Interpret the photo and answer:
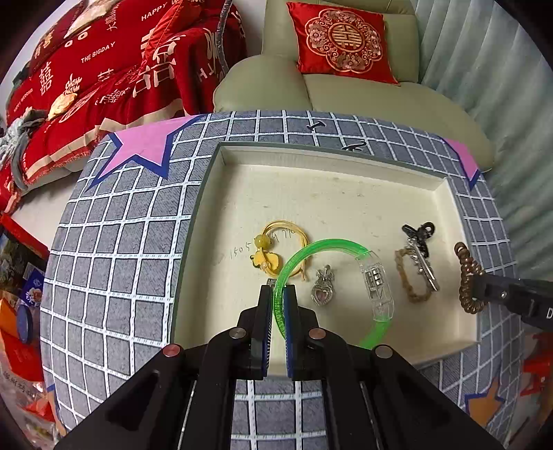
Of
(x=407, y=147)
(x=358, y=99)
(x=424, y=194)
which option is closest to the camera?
(x=424, y=194)

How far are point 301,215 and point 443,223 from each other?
18.9 cm

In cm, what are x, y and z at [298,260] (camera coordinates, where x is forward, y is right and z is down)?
(13.3, 1.2, 1.5)

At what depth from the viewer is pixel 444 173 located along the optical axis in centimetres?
26.2

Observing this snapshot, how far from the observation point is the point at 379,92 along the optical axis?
0.548m

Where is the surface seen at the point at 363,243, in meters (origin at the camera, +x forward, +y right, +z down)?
(0.199, 0.083, 0.006)

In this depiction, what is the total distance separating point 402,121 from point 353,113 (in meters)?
0.159

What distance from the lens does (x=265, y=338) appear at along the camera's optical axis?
74mm

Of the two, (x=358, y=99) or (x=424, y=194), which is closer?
(x=424, y=194)

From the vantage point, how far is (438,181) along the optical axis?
0.713 ft

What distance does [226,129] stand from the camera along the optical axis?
26.7cm

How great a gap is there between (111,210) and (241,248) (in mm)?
184

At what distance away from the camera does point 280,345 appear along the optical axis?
159 millimetres

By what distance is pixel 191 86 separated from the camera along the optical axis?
1.655 ft

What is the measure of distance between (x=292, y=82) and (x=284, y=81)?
0.028 metres

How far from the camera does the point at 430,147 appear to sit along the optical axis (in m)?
0.285

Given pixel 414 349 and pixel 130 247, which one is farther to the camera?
pixel 130 247

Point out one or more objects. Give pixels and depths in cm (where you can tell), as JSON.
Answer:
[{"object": "red bedspread", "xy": [90, 71]}, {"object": "yellow cord bracelet", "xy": [276, 242]}, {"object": "pale green armchair", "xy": [328, 93], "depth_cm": 52.2}, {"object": "silver heart pendant", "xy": [323, 289], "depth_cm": 17.5}, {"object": "braided tan bracelet", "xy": [411, 277]}, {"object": "green translucent bracelet", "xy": [328, 248]}]
